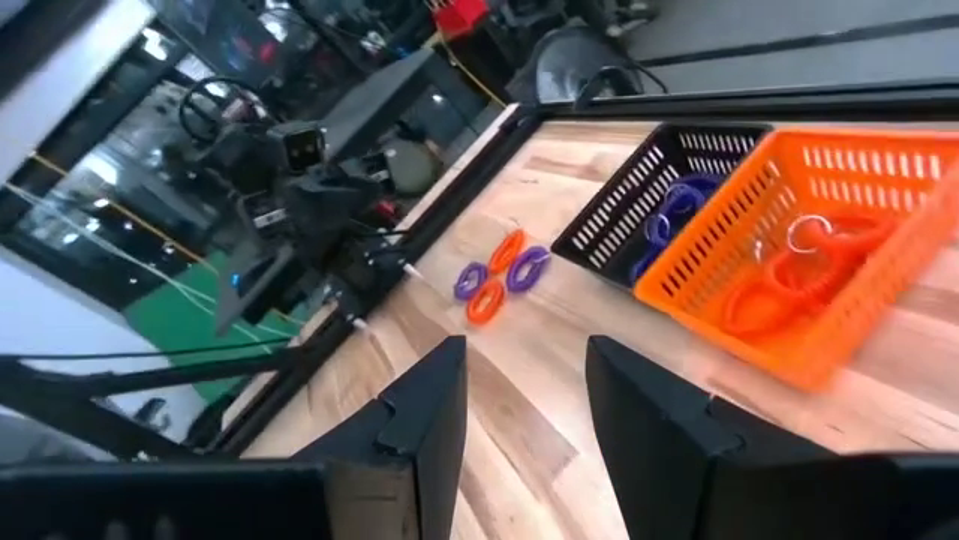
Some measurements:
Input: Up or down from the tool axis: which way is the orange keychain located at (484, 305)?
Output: Move the gripper down.
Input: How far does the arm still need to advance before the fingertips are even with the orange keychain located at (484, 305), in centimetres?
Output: Around 38.7 centimetres to go.
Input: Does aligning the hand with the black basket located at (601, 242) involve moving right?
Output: Yes
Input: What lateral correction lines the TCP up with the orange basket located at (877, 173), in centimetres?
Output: Looks like 21.8 centimetres to the right.
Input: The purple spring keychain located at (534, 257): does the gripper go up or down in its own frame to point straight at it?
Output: Shift down.
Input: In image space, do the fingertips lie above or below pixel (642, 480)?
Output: In the frame, the fingertips are above pixel (642, 480).
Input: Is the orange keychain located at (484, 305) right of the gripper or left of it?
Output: Left, as far as I can tell.
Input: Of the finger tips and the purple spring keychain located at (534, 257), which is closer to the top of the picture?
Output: The purple spring keychain located at (534, 257) is closer to the top edge than the finger tips.
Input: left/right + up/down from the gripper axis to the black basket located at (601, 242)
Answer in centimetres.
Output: Go 8.8 centimetres to the right and 7.0 centimetres down.
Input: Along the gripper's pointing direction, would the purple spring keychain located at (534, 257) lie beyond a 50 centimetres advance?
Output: No
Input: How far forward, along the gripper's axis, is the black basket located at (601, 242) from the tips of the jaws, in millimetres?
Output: Still 314 millimetres.
